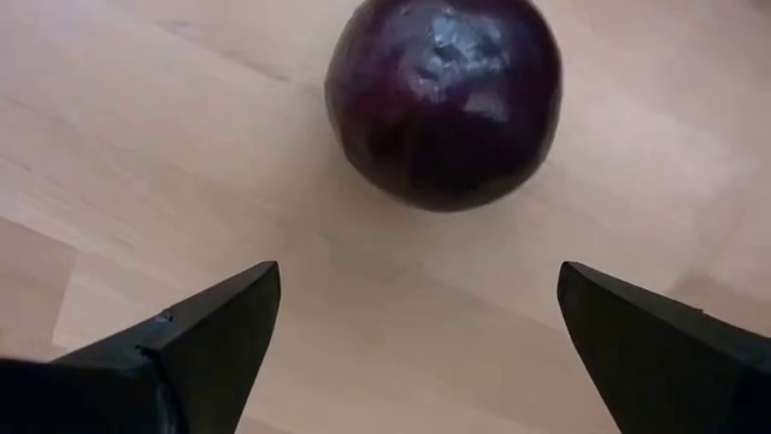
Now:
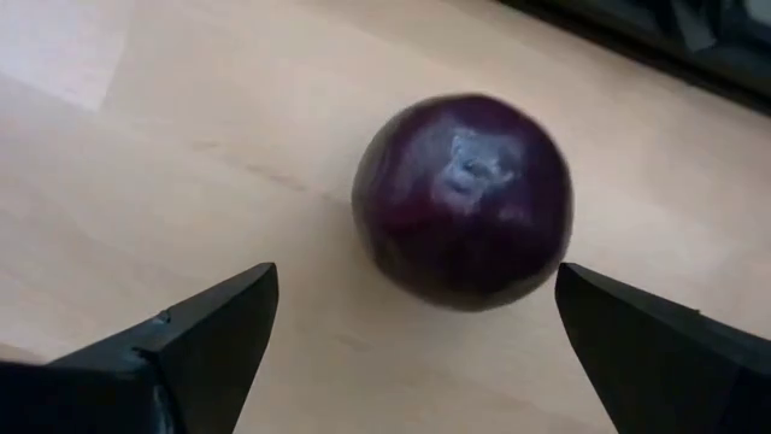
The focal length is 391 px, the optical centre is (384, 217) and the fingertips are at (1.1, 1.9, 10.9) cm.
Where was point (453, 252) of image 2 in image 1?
[420, 147]
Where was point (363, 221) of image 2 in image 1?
[333, 112]
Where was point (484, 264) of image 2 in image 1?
[451, 159]
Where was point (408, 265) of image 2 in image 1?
[373, 161]
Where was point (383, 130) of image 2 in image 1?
[359, 8]
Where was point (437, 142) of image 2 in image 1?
[409, 21]
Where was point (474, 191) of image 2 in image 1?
[441, 76]
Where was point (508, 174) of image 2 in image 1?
[484, 59]
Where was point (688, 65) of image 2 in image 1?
out of view
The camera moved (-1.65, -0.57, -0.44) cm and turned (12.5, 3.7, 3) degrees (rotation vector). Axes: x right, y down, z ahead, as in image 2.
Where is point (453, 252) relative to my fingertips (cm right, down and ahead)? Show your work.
In image 1: (420, 147)
Lens distortion: small
Corrected for the turn = (420, 147) rotated by (-12.5, -3.7, -3) degrees = (393, 232)
Shift in x = 393 - 453 = -60 px
Pixels from centre = 393 - 384 = 9 px
Depth = (focal length · move right - pixels from centre · move ahead) / shift = (391 · (-1.65) - 9 · (-0.44)) / (-60) = (-645.15 - (-3.96)) / (-60) = -641.19 / (-60) = 10.7 cm
Right of the camera = (x - centre x) · depth / focal length = (453 - 384) · 10.7 / 391 = 1.9 cm
Down from the camera = (y - centre y) · depth / focal length = (252 - 217) · 10.7 / 391 = 1.0 cm
From the fingertips = (right, down, depth) - fingertips = (1.9, 1.0, 10.7) - (1.1, 1.9, 10.9) = (0.8, -0.9, -0.2) cm
Between the fingers? yes
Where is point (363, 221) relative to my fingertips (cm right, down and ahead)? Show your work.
In image 1: (333, 112)
Lens distortion: small
Corrected for the turn = (333, 112) rotated by (-12.5, -3.7, -3) degrees = (306, 202)
Shift in x = 306 - 363 = -57 px
Pixels from centre = 306 - 384 = -78 px
Depth = (focal length · move right - pixels from centre · move ahead) / shift = (391 · (-1.65) - (-78) · (-0.44)) / (-57) = (-645.15 - 34.32) / (-57) = -679.47 / (-57) = 11.9 cm
Right of the camera = (x - centre x) · depth / focal length = (363 - 384) · 11.9 / 391 = -0.6 cm
Down from the camera = (y - centre y) · depth / focal length = (221 - 217) · 11.9 / 391 = 0.1 cm
From the fingertips = (right, down, depth) - fingertips = (-0.6, 0.1, 11.9) - (1.1, 1.9, 10.9) = (-1.7, -1.8, 1.0) cm
Between the fingers? no
